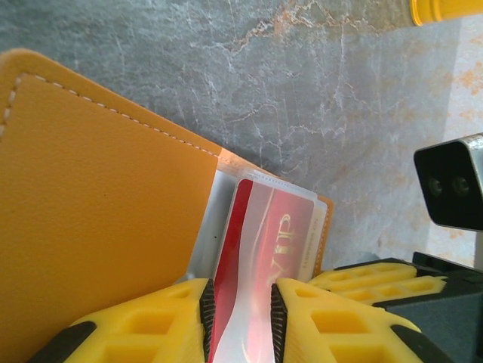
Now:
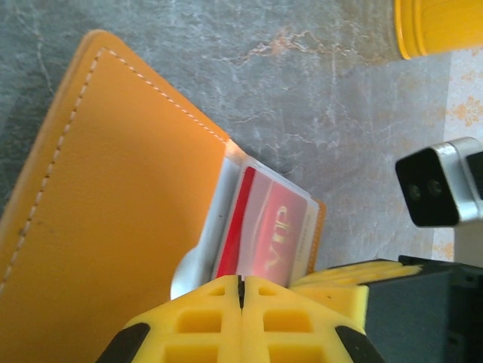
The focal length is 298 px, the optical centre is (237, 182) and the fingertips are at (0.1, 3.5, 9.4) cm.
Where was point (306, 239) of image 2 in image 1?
[313, 243]
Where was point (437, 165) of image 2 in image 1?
[467, 161]
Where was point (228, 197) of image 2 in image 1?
[222, 214]
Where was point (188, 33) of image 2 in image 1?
[170, 16]
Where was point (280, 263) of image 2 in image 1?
[283, 275]
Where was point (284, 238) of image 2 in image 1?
[287, 248]
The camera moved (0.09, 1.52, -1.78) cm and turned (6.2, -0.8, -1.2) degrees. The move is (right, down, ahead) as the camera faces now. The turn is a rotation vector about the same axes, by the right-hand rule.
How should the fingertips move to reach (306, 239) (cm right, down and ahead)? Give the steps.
Same point in image 1: (313, 243)
Lens distortion: small
Corrected for the turn = (313, 243) rotated by (-6.2, 0.8, 1.2) degrees = (318, 279)
Parallax in y = 279 - 239 = 40 px
Pixels from centre = 279 - 182 = 97 px
Depth = (focal length * move down - pixels from centre * move ahead) / parallax = (298 * 1.52 - 97 * (-1.78)) / 40 = (452.96 - (-172.66)) / 40 = 625.62 / 40 = 15.6 cm
Right of the camera = (x - centre x) * depth / focal length = (306 - 237) * 15.6 / 298 = 3.6 cm
Down from the camera = (y - centre y) * depth / focal length = (239 - 182) * 15.6 / 298 = 3.0 cm
Offset = (right, down, depth) - fingertips = (3.6, 3.0, 15.6) - (0.1, 3.5, 9.4) = (3.5, -0.5, 6.2) cm
Is that point where the fingertips would close? no
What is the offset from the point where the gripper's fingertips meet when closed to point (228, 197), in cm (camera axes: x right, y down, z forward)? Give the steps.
Same point in image 1: (222, 214)
Lens distortion: small
Corrected for the turn = (222, 214) rotated by (-6.2, 0.8, 1.2) degrees = (225, 247)
Parallax in y = 247 - 197 = 50 px
Pixels from centre = 247 - 182 = 65 px
Depth = (focal length * move down - pixels from centre * move ahead) / parallax = (298 * 1.52 - 65 * (-1.78)) / 50 = (452.96 - (-115.7)) / 50 = 568.66 / 50 = 11.4 cm
Right of the camera = (x - centre x) * depth / focal length = (228 - 237) * 11.4 / 298 = -0.3 cm
Down from the camera = (y - centre y) * depth / focal length = (197 - 182) * 11.4 / 298 = 0.6 cm
Offset = (right, down, depth) - fingertips = (-0.3, 0.6, 11.4) - (0.1, 3.5, 9.4) = (-0.4, -2.9, 2.0) cm
Is that point where the fingertips would close? no
